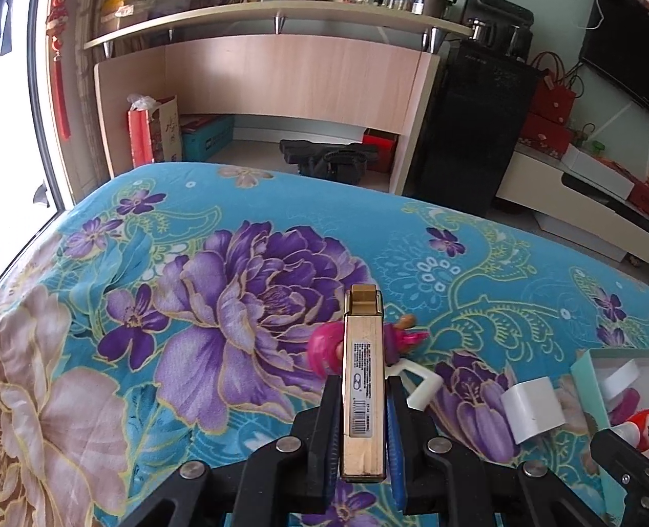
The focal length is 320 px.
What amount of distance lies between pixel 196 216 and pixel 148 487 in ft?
0.89

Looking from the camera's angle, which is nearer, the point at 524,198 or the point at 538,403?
the point at 538,403

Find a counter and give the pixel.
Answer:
(286, 13)

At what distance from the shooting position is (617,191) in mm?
1005

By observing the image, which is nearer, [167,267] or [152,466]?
[152,466]

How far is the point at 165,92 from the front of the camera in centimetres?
127.6

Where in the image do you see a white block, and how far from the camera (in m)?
(532, 410), 0.166 m

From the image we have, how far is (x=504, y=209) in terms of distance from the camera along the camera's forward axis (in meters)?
1.33

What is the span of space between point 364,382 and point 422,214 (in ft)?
0.97

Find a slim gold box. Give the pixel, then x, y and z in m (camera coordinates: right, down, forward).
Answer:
(363, 376), at (0.013, 0.038, 0.101)

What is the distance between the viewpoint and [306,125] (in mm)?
1516

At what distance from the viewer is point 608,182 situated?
3.277 ft

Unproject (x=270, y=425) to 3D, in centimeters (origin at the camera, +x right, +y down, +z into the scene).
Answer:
(-3.6, 9.9, 17.6)

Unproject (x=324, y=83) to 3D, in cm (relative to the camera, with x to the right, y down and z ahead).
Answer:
(-2.0, -78.1, 120.4)

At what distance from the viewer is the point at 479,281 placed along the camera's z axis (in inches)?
11.28

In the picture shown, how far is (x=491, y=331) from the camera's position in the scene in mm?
246

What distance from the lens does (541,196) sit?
1124 millimetres

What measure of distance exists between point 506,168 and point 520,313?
1078mm

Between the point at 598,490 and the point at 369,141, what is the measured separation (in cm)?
142.3

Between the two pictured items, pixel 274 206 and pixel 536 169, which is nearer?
pixel 274 206
